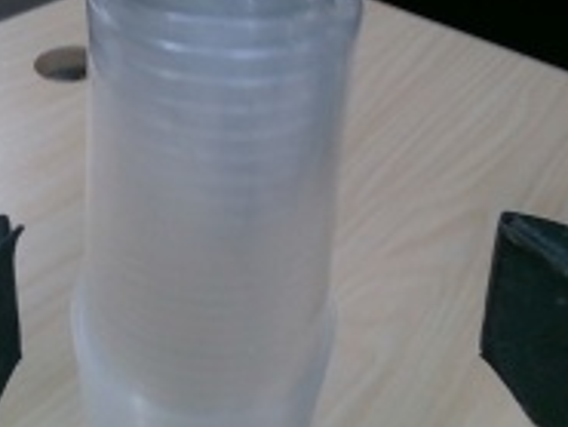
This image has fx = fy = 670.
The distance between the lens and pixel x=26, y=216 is 32.8 centimeters.
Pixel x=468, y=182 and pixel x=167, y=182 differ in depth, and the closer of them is pixel x=167, y=182.
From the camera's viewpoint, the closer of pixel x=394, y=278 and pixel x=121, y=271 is pixel x=121, y=271.
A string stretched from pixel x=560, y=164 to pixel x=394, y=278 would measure 15.5 centimeters.
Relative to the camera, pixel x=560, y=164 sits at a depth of 42.5 centimeters.
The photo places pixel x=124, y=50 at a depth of 12.0 centimeters.
